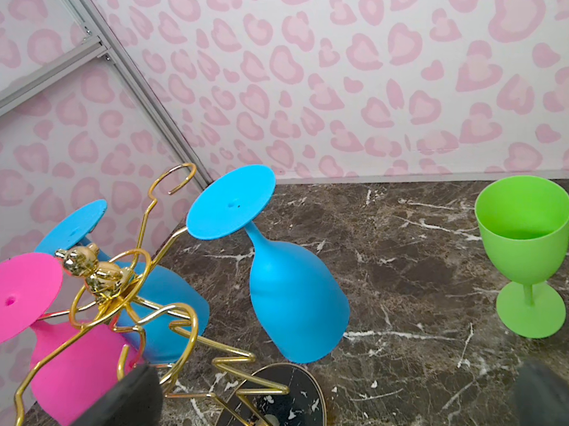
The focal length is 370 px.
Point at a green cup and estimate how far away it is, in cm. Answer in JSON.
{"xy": [523, 209], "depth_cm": 39.6}
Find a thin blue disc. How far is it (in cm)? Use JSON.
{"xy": [238, 195], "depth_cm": 29.7}
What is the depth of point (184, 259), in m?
0.780
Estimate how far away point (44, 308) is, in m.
0.273
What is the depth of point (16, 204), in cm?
68.5
